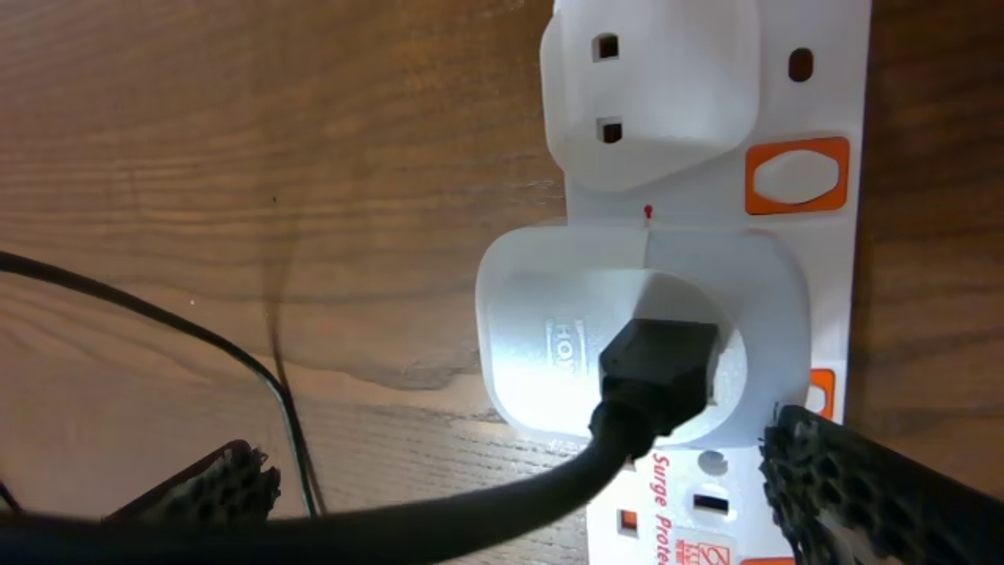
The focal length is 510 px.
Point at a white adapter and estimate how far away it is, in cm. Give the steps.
Pixel: (706, 91)
Endpoints: (482, 265), (849, 290)
Size in the image = sqrt((849 - 482)**2 + (290 - 265)**2) = 368 px
Actual size ~ 8.5 cm
Depth = focal length * actual size / size in the image = 510 * 8.5 / 368 = 11.8 cm
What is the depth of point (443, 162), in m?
0.17
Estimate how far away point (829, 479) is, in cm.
7.9
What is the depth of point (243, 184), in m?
0.21
